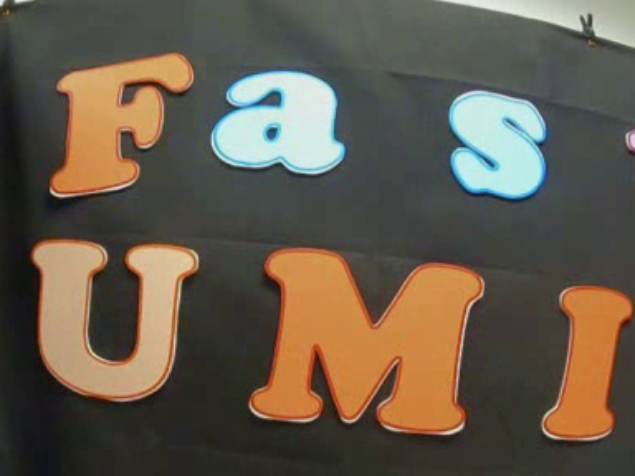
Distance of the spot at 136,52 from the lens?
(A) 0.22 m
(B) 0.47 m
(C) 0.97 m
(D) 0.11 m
C
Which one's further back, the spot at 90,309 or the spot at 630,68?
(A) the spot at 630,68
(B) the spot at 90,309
A
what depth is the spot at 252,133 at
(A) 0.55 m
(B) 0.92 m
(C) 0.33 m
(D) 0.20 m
B
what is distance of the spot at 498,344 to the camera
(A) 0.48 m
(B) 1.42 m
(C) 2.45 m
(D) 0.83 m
D
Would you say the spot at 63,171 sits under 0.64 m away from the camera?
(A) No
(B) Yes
A
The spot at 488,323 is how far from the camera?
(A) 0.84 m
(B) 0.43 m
A
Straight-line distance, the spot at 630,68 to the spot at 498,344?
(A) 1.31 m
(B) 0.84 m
B
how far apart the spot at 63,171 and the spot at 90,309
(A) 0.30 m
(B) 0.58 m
A
